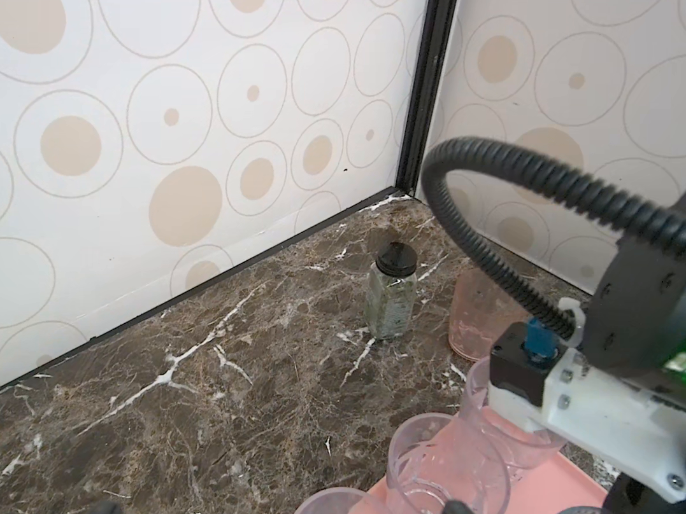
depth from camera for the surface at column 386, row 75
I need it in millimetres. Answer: 694
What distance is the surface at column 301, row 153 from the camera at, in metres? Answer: 0.642
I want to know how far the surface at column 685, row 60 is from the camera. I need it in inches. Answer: 21.2
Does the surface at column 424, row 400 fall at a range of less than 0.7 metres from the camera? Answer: Yes.
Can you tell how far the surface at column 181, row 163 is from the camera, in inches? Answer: 19.9
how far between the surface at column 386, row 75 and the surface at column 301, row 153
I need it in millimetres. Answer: 180
